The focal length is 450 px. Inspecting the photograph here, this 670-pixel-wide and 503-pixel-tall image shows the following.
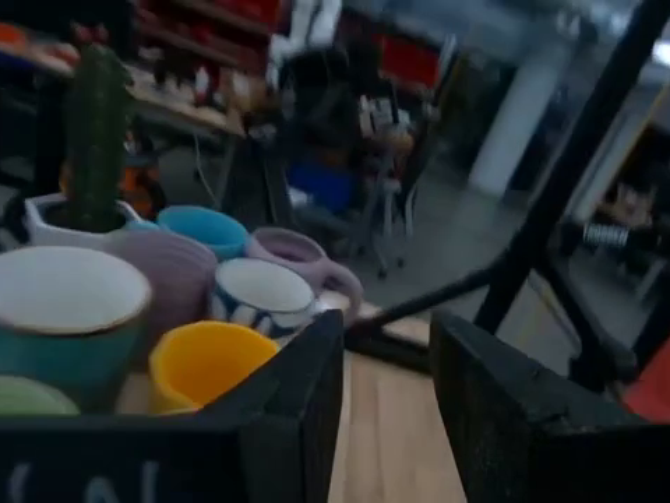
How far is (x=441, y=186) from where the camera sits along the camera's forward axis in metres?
5.236

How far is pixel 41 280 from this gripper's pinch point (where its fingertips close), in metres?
0.261

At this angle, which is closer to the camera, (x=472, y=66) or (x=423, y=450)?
(x=423, y=450)

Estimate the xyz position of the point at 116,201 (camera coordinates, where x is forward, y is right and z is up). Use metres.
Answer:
(0.632, -0.300, 0.068)

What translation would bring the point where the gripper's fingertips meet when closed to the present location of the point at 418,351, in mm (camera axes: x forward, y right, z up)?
(748, 145, -171)

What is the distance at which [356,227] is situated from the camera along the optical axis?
317.2cm

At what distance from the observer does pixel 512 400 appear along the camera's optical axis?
0.209 ft

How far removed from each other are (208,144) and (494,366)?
374.9 cm

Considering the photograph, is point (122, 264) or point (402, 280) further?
point (402, 280)

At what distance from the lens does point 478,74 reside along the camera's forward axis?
4.731m

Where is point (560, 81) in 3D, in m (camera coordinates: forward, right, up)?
(4.703, 2.401, 1.804)

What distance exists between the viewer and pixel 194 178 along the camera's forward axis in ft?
11.628

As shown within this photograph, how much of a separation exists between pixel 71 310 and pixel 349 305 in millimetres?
286

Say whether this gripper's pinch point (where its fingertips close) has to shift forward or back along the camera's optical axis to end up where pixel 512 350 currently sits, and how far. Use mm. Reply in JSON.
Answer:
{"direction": "back", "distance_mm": 28}

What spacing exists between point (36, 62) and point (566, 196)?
2.919 meters

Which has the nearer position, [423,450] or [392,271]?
[423,450]

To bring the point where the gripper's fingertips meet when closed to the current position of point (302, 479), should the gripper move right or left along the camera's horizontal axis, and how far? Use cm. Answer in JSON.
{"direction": "left", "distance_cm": 1.9}

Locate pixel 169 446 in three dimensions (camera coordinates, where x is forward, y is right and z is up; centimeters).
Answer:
(3.5, -1.3, -1.5)

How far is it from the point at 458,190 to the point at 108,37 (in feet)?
12.224

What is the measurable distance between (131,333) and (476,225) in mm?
5027

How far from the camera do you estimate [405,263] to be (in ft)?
11.523

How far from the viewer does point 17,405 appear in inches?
8.71

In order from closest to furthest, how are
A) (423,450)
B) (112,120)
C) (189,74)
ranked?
(112,120), (423,450), (189,74)

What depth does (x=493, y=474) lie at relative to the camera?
7.1cm

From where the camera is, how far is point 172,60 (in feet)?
10.784

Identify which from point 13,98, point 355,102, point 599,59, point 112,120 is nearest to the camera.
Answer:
point 355,102

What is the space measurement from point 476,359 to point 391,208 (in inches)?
122.60
